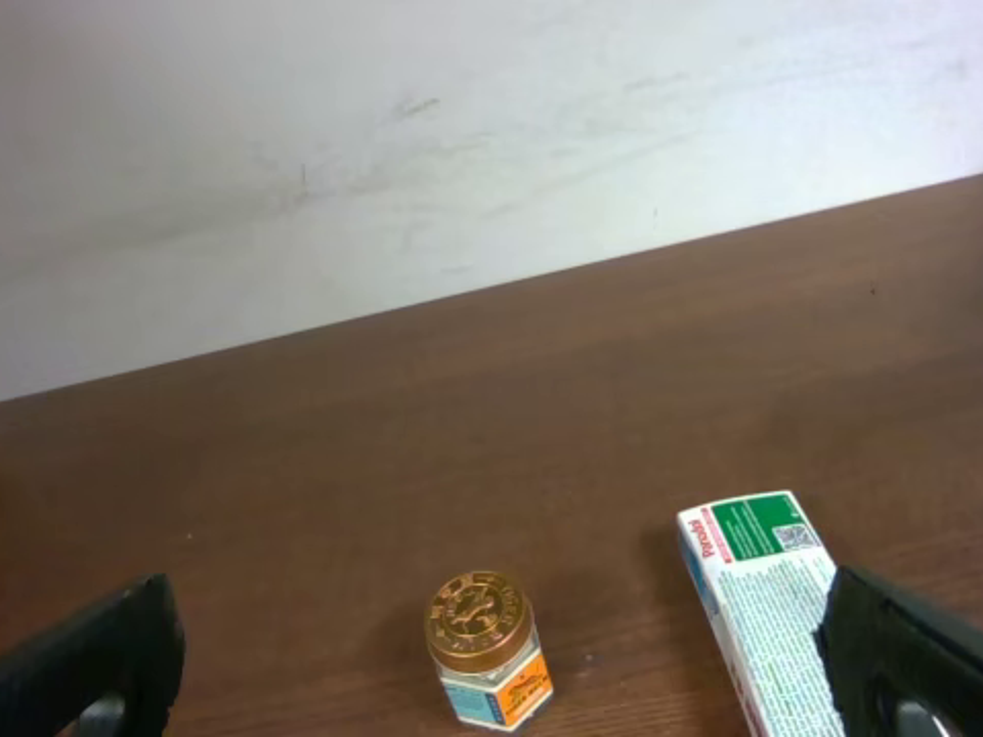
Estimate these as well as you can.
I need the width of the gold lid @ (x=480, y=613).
3.9 centimeters
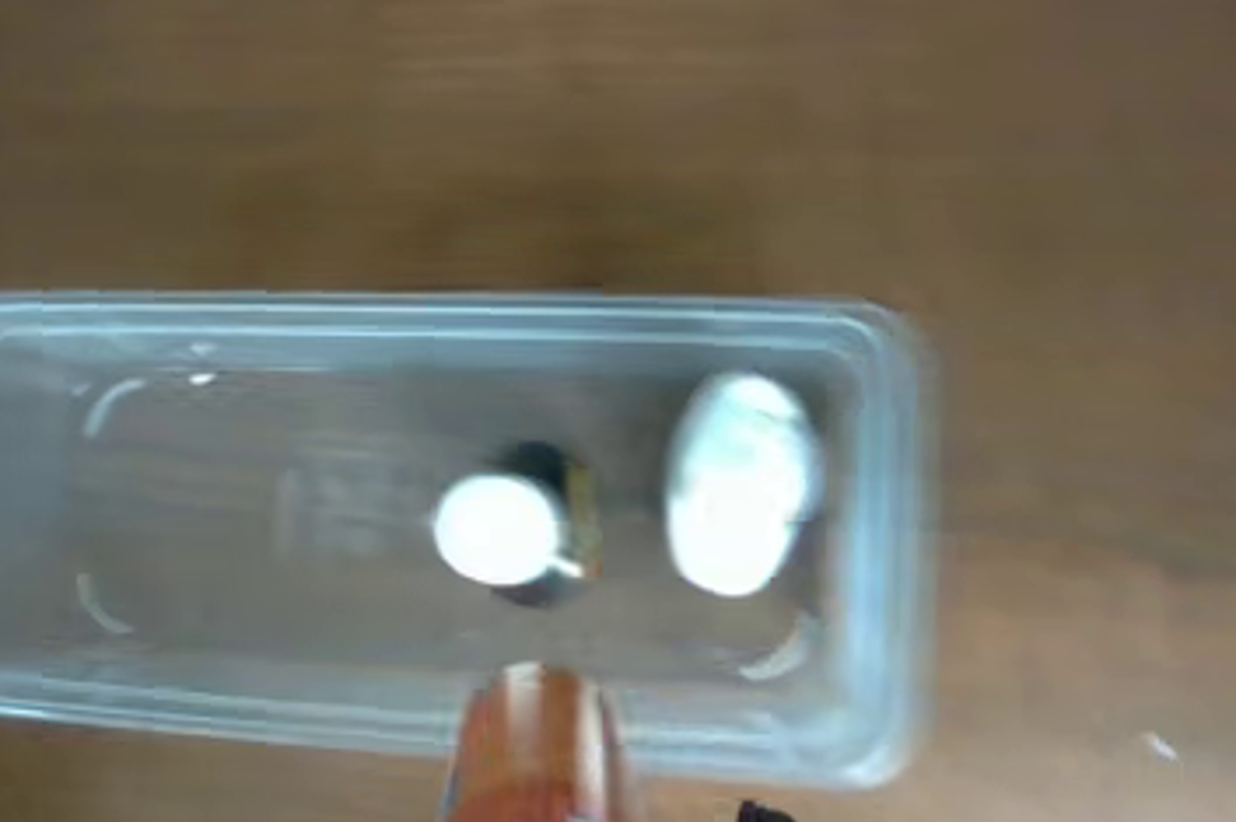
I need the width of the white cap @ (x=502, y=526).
3.5 centimeters
